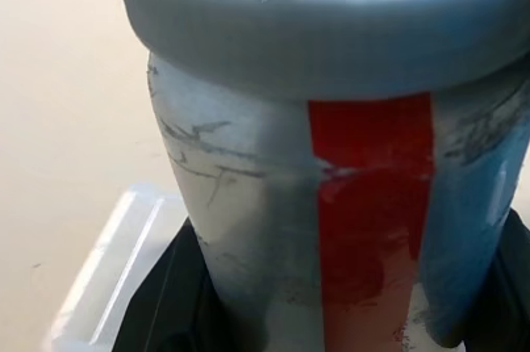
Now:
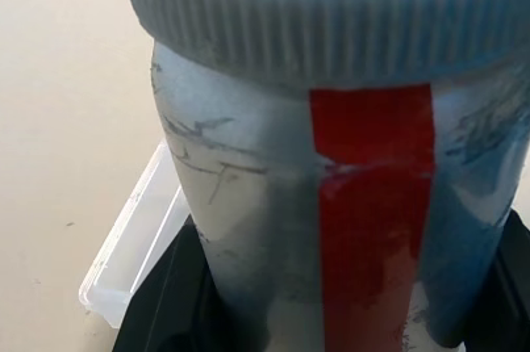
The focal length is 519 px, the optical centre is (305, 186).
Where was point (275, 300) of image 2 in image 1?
on the gripper
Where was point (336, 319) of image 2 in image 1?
on the gripper
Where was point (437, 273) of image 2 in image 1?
on the gripper
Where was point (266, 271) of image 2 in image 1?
on the gripper
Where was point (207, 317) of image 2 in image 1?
on the gripper
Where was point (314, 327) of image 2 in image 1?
on the gripper
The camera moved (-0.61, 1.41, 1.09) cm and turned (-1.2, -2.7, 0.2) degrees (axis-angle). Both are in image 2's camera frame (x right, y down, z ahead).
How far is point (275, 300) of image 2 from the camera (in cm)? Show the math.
Same point in image 1: it moves with the camera, so can't triangulate
Depth ≈ 7.4 cm
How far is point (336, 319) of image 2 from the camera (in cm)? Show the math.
Same point in image 1: it moves with the camera, so can't triangulate
Depth ≈ 7.4 cm
